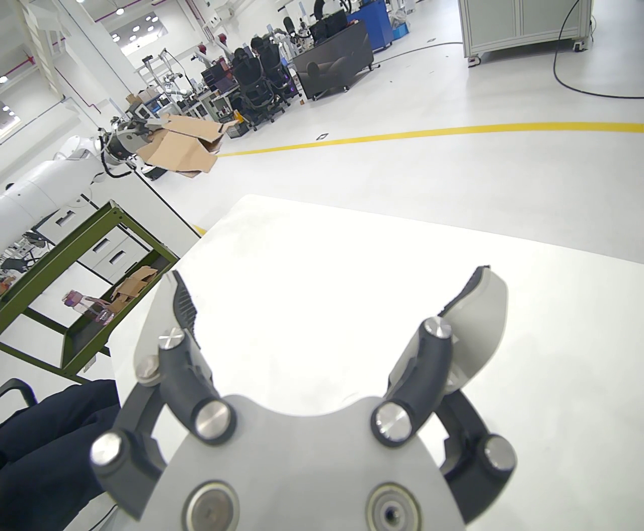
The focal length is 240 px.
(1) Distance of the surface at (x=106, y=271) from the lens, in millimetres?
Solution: ~1371 mm
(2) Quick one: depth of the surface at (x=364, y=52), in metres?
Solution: ~3.519 m
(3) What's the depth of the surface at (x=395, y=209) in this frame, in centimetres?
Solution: ~137.7 cm
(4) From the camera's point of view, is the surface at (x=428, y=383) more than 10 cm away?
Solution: no
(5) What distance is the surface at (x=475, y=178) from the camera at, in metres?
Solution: ~1.262 m
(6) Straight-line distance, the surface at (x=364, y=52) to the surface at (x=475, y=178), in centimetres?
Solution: ~347.3 cm
